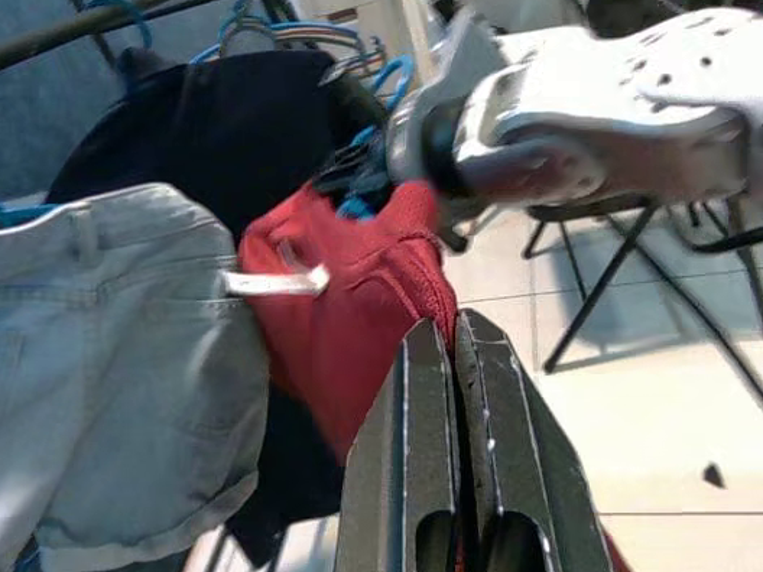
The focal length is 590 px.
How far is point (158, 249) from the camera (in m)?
0.450
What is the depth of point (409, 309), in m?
0.120
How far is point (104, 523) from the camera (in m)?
0.442
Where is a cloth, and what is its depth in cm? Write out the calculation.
Location: (104, 373)
Edge pixels: (104, 195), (104, 568)
Size in pixels = 568 - 195 = 373 px
True size ≈ 27.7 cm
Depth = focal length · true size / size in pixels = 590 · 27.7 / 373 = 43.8 cm
